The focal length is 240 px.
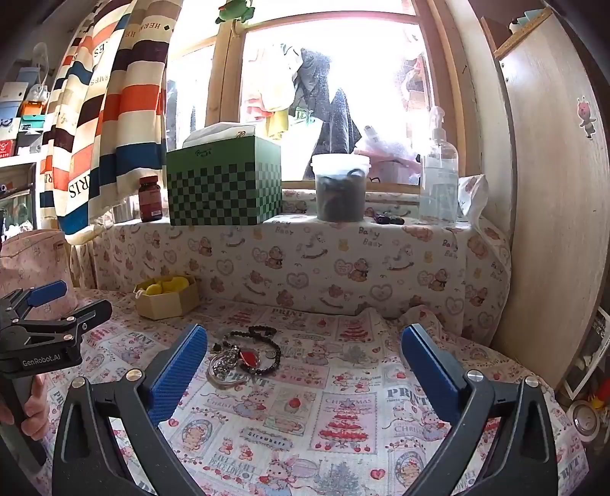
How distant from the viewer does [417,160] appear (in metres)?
0.477

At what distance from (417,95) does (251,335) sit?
107.9 centimetres

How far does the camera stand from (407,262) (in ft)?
1.069

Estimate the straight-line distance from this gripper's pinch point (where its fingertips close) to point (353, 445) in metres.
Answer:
0.120

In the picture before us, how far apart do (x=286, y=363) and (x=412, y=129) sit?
37.85 inches

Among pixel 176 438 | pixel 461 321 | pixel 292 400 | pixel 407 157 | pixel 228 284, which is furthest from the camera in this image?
pixel 407 157

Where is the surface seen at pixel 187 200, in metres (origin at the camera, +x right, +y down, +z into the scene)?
(-0.193, -0.093, 0.343)

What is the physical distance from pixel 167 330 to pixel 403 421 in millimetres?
319

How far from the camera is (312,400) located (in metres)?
0.196

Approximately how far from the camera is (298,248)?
355mm

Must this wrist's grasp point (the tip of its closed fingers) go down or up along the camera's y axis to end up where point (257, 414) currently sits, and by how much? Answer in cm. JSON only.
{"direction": "down", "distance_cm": 10.4}

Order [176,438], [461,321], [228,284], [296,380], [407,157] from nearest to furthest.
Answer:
1. [176,438]
2. [296,380]
3. [461,321]
4. [228,284]
5. [407,157]

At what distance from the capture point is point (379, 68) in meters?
0.709

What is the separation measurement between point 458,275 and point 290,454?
31.8 cm

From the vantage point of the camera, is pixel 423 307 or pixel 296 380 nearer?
pixel 296 380

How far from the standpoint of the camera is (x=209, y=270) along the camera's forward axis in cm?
40.4

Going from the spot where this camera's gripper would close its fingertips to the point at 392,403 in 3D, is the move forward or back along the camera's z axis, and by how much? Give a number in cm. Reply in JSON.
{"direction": "forward", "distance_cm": 4.4}

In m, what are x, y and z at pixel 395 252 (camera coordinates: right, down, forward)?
(0.132, -0.008, 0.326)

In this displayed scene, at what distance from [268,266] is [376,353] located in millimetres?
211

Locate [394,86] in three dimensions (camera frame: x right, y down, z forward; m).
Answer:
(0.373, -0.713, 0.733)

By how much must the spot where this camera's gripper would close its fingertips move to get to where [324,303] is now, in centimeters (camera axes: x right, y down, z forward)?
(3.1, 3.9, 24.5)

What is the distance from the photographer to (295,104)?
74.5cm

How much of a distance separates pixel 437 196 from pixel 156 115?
0.605m

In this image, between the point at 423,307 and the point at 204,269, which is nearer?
the point at 423,307

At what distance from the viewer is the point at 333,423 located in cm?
16.6

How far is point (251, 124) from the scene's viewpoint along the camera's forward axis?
1.062 feet

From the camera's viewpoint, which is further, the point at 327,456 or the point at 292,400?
the point at 292,400
